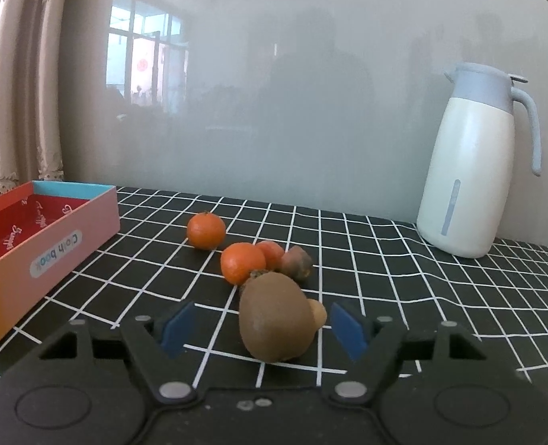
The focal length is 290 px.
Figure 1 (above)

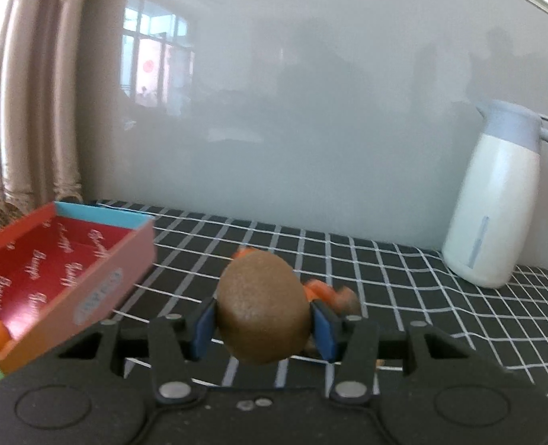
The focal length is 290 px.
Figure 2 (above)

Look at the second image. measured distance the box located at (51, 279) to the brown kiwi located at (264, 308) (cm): 28
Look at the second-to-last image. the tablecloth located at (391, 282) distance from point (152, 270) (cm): 24
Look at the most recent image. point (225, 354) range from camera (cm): 22
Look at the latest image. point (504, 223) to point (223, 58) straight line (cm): 47
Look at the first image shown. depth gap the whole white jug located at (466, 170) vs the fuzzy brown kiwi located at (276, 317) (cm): 15
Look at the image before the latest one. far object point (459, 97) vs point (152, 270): point (459, 97)
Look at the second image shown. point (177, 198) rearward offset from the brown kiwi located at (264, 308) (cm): 40
